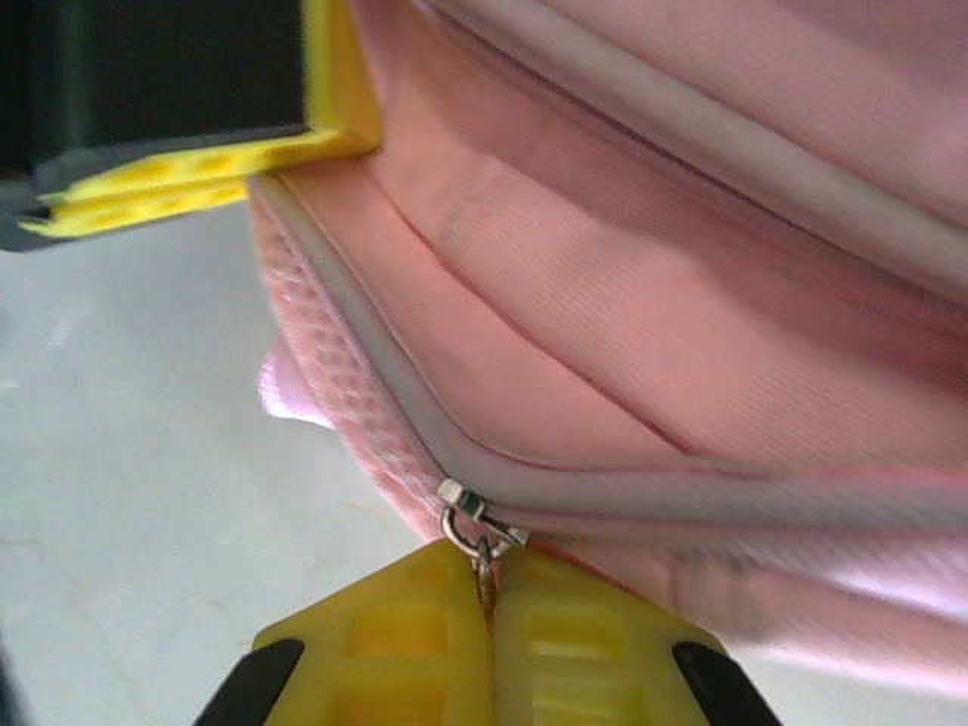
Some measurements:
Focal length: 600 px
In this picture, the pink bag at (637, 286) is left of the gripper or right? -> Right.
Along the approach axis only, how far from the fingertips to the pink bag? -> 34 millimeters or so.
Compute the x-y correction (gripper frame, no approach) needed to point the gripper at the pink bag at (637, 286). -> You'd move 27 millimeters right and 36 millimeters up.
